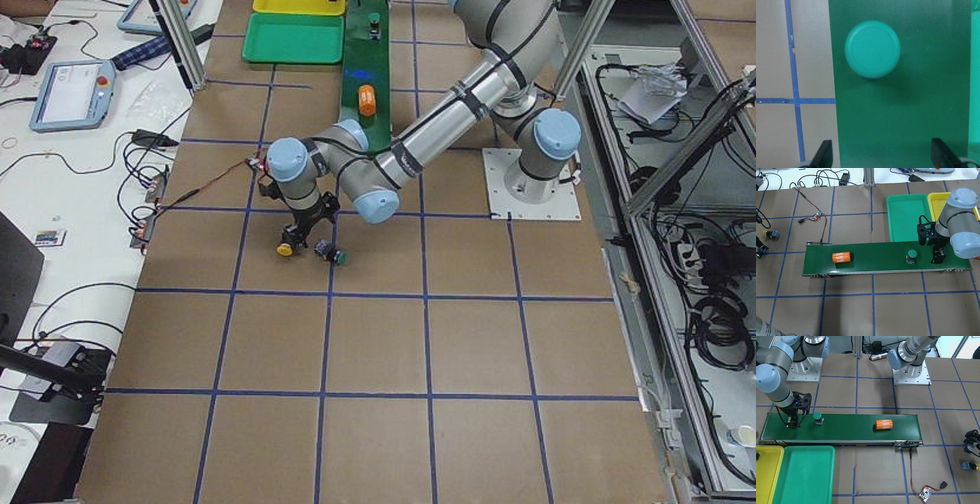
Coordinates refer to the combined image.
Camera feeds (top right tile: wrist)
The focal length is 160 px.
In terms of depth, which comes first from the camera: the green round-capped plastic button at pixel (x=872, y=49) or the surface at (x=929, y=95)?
The green round-capped plastic button at pixel (x=872, y=49) is in front.
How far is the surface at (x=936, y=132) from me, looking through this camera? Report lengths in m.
It's roughly 0.182 m from the lens.
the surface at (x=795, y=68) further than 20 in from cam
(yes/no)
no
